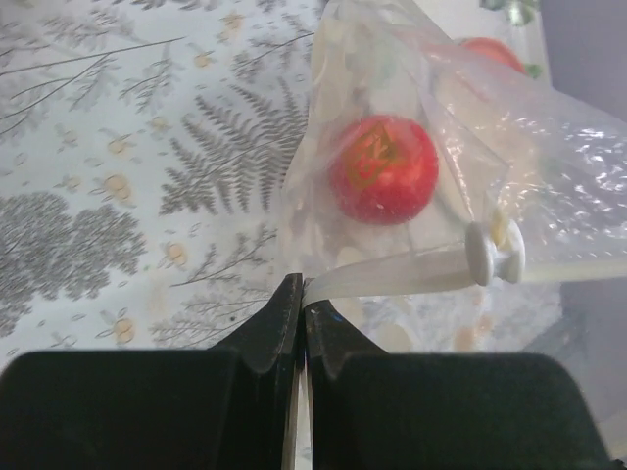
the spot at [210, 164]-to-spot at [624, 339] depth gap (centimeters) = 29.6
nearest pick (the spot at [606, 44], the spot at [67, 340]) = spot at [67, 340]
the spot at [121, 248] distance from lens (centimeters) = 25.7
